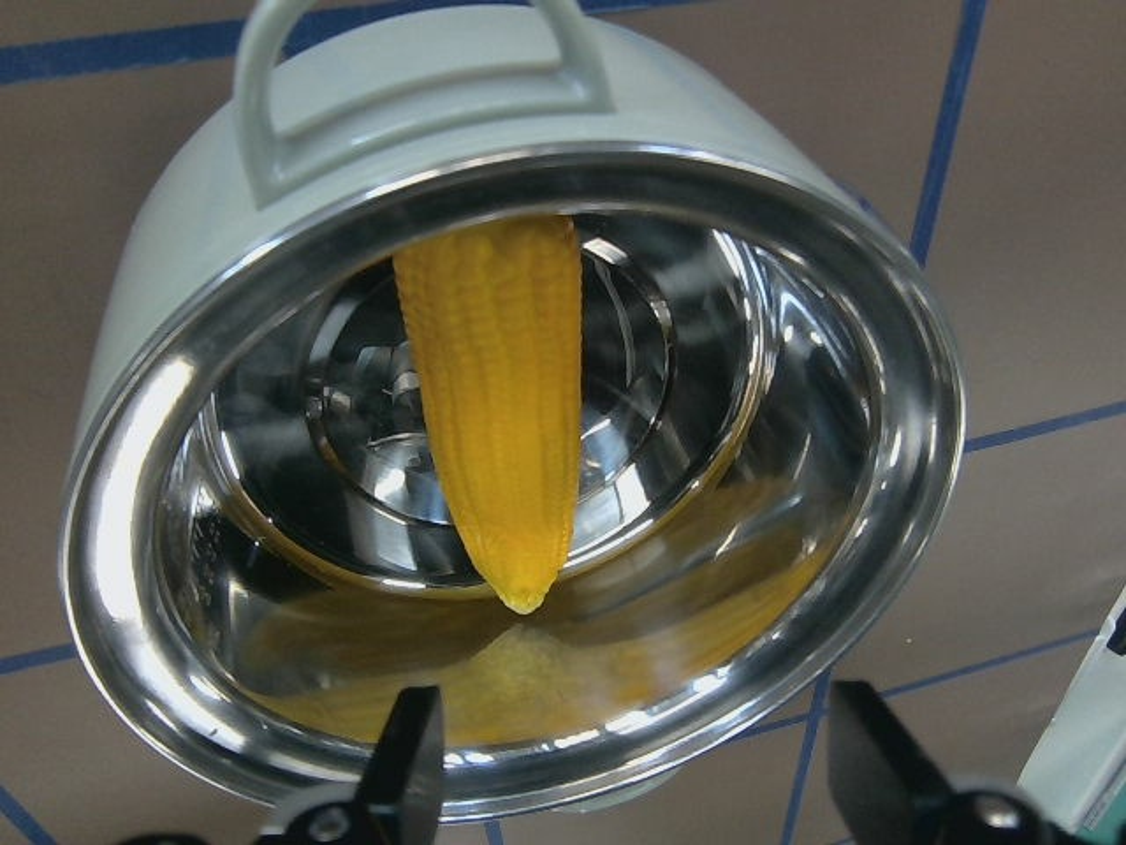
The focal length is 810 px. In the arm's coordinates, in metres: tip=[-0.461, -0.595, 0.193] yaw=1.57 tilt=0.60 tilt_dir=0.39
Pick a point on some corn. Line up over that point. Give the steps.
Corn: at (489, 291)
Where the gripper would land: (523, 421)
Error right in the image ≈ -0.007 m
Error up in the image ≈ 0.044 m
Image right, in the arm's axes = (cos(yaw), sin(yaw)) = (cos(1.57), sin(1.57)) = (0.001, 1.000)
Image up, in the arm's axes = (-sin(yaw), cos(yaw)) = (-1.000, 0.001)
Move = error right · image right + error up · image up = -0.007 · (0.001, 1.000) + 0.044 · (-1.000, 0.001) = (-0.044, -0.007) m
Target = tip + move = (-0.461, -0.595) + (-0.044, -0.007) = (-0.505, -0.602) m
Length of the move = √((-0.044)² + (-0.007)²) = 0.045 m
Already lined up (within 0.02 m)? 0.045 ≥ 0.02, so no
